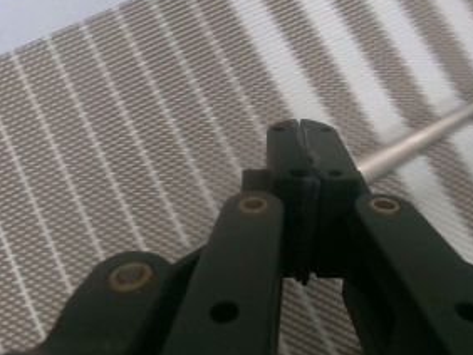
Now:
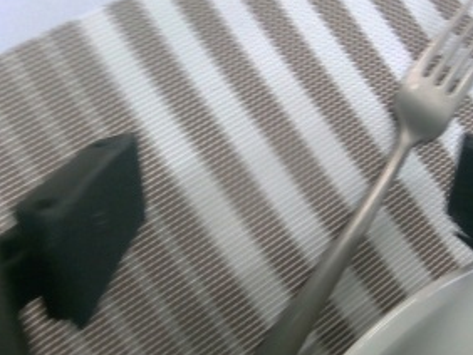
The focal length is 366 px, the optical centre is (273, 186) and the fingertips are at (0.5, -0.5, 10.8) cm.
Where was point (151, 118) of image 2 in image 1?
[275, 57]
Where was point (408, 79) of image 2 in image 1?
out of view
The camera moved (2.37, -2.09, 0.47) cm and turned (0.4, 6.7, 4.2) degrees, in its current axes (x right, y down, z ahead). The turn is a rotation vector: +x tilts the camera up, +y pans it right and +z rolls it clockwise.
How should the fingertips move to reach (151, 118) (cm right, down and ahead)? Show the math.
Same point in image 1: (275, 57)
Lens distortion: small
Corrected for the turn = (275, 57) rotated by (-0.4, -6.7, -4.2) degrees = (223, 61)
Parallax in x = 223 - 151 = 72 px
Pixels from centre = 223 - 273 = -50 px
Depth = (focal length * move right - pixels from centre * move ahead) / parallax = (366 * 2.37 - (-50) * 0.47) / 72 = (867.42 - (-23.5)) / 72 = 890.92 / 72 = 12.4 cm
Right of the camera = (x - centre x) * depth / focal length = (151 - 273) * 12.4 / 366 = -4.1 cm
Down from the camera = (y - centre y) * depth / focal length = (118 - 186) * 12.4 / 366 = -2.3 cm
From the fingertips = (right, down, depth) - fingertips = (-4.1, -2.3, 12.4) - (0.5, -0.5, 10.8) = (-4.6, -1.8, 1.6) cm
Between the fingers? no
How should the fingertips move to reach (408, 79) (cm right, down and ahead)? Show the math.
Same point in image 1: out of view, so can't triangulate
Estimated depth ~ 13.8 cm
Right of the camera = (x - centre x) * depth / focal length = (408 - 273) * 13.8 / 366 = 5.1 cm
Down from the camera = (y - centre y) * depth / focal length = (79 - 186) * 13.8 / 366 = -4.0 cm
From the fingertips = (right, down, depth) - fingertips = (5.1, -4.0, 13.8) - (0.5, -0.5, 10.8) = (4.6, -3.5, 3.0) cm
Between the fingers? no
